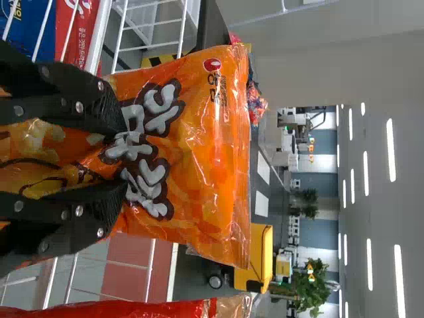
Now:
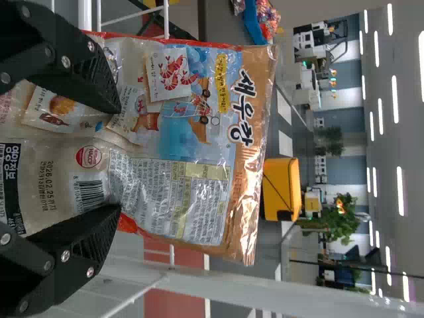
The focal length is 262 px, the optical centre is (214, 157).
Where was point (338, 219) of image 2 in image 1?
[308, 287]
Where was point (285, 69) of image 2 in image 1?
[267, 132]
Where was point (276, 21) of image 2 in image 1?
[263, 108]
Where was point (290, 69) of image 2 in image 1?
[272, 131]
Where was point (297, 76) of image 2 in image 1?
[278, 139]
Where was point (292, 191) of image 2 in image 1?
[264, 262]
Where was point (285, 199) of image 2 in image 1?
[257, 270]
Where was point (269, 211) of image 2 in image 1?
[239, 279]
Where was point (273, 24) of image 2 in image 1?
[260, 111]
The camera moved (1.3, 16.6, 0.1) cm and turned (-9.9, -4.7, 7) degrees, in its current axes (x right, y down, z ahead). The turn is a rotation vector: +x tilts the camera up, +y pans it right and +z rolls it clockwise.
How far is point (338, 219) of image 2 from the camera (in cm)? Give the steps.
Same point in image 1: (308, 287)
Lens distortion: small
Without the rotation = (308, 287) rotated by (9.9, 4.7, -7) degrees = (338, 225)
Parallax in y = 225 - 219 = 6 px, too small to triangulate
Depth by eye: about 696.5 cm
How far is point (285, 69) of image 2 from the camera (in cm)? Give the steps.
Same point in image 1: (267, 132)
Lens distortion: small
Without the rotation = (267, 132) rotated by (9.9, 4.7, -7) degrees = (286, 76)
Parallax in y = 76 - 69 = 7 px, too small to triangulate
Depth by eye: about 588.6 cm
